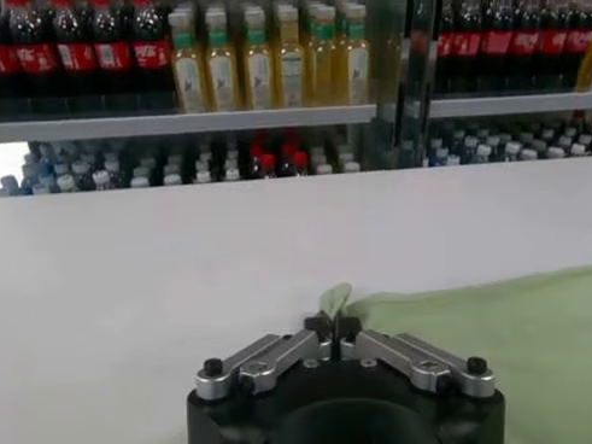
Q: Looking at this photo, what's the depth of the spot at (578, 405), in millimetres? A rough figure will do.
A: 185
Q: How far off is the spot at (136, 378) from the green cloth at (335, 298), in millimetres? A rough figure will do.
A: 118
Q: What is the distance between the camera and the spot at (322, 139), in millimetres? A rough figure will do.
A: 1143
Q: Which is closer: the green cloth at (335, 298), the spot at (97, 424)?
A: spot at (97, 424)
